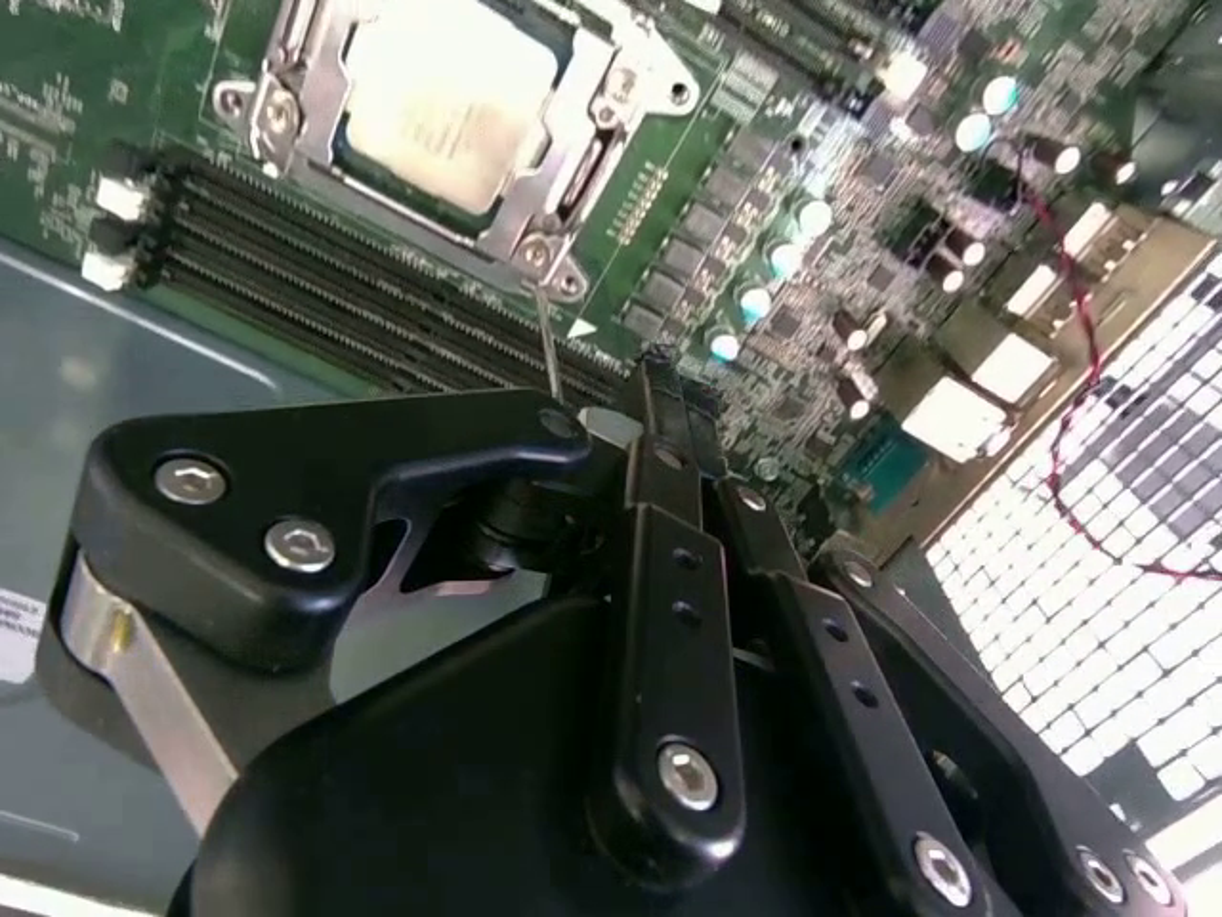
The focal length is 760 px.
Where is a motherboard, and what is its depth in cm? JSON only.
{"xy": [766, 190], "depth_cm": 19.4}
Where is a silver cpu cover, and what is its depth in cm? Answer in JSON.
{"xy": [499, 128], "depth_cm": 18.0}
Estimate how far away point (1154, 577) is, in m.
0.15
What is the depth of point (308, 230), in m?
0.20
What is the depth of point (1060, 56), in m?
0.18
